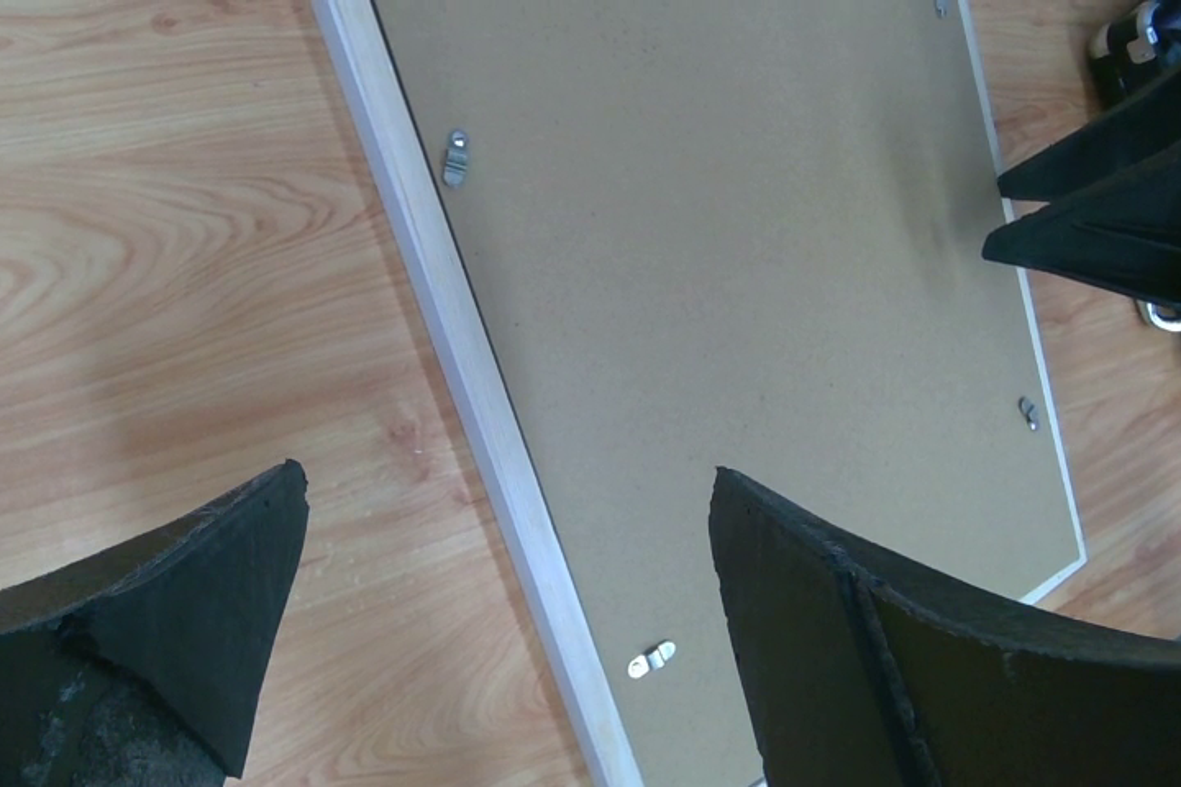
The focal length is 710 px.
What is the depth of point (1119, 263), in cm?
30.0
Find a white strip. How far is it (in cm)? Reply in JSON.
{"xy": [419, 222], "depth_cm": 27.1}
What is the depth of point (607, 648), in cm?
31.8
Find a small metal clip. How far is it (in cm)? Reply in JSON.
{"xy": [456, 151], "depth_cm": 27.9}
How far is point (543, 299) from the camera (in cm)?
30.1
